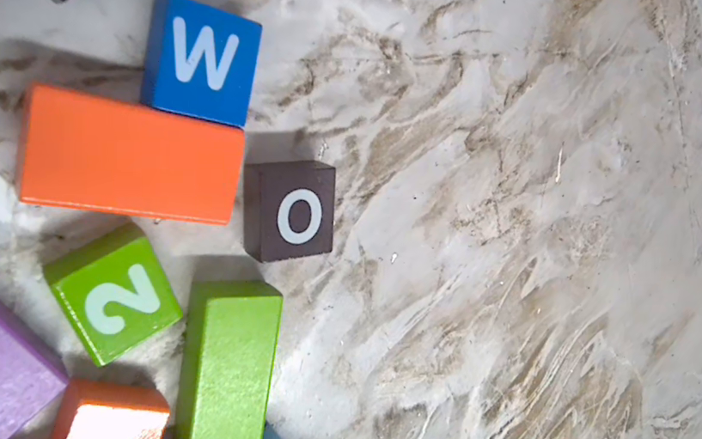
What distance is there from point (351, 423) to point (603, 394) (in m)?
0.212

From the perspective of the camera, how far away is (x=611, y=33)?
29.8 cm

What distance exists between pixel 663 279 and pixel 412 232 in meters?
0.237

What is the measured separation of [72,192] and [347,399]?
14.6 cm

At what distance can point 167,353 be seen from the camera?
20.0 centimetres

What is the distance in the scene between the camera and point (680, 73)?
343 mm

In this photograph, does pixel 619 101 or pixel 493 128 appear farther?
pixel 619 101

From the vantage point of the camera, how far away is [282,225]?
0.197 metres

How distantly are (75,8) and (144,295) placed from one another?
0.079 meters

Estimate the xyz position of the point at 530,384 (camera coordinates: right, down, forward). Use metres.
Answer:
(0.103, 0.090, 0.331)

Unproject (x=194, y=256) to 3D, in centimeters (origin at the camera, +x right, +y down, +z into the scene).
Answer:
(-5.4, 1.2, 19.8)

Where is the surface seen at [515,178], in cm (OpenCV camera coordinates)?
(8.0, -1.8, 28.2)

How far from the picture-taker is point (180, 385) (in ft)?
0.666

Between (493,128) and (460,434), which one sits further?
(460,434)

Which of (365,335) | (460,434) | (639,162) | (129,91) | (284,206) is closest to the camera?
(129,91)

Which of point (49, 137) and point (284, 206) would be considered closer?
point (49, 137)

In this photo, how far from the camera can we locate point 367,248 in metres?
0.240

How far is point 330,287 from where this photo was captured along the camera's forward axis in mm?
234

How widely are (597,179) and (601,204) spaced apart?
0.017 meters

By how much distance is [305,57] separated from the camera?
0.670 ft

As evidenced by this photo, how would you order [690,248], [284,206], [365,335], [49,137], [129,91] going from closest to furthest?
[49,137] < [129,91] < [284,206] < [365,335] < [690,248]

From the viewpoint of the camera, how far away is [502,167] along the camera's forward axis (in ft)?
0.903

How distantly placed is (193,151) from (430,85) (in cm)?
10.8
